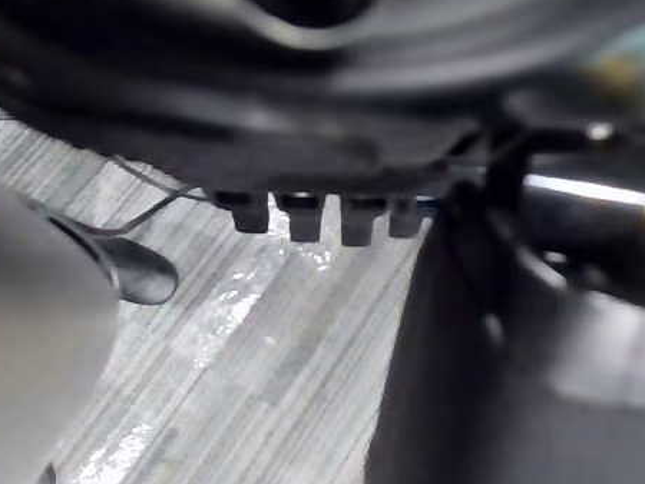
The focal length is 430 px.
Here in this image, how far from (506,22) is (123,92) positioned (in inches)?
1.71

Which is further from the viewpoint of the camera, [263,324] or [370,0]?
[263,324]

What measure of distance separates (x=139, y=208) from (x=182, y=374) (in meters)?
0.249

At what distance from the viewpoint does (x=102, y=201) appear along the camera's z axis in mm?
613

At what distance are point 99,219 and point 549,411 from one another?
2.169 feet

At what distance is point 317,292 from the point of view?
0.679 meters

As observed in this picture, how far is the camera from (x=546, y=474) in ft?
0.156

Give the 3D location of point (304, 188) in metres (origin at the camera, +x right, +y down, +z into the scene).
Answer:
(-0.003, -0.009, 0.074)

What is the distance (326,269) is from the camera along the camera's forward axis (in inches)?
26.74

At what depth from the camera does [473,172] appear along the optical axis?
5.8 cm

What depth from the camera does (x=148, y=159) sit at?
0.066 meters

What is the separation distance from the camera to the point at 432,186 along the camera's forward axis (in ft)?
0.208

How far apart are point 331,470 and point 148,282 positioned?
16.84 inches

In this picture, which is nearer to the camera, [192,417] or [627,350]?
[627,350]

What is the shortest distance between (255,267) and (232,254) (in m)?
0.039

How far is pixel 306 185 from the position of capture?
0.235 feet

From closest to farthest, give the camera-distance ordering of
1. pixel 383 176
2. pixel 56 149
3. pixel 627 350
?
pixel 627 350, pixel 383 176, pixel 56 149

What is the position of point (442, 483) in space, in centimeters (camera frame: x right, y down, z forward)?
(1.6, 3.2, 5.5)

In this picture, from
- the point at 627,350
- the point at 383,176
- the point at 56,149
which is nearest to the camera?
the point at 627,350

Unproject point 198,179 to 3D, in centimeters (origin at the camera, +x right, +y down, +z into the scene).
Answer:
(-2.1, -1.1, 7.4)

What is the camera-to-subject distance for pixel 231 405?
658mm

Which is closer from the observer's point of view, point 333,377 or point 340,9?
point 340,9

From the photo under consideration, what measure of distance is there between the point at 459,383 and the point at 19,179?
0.694 metres
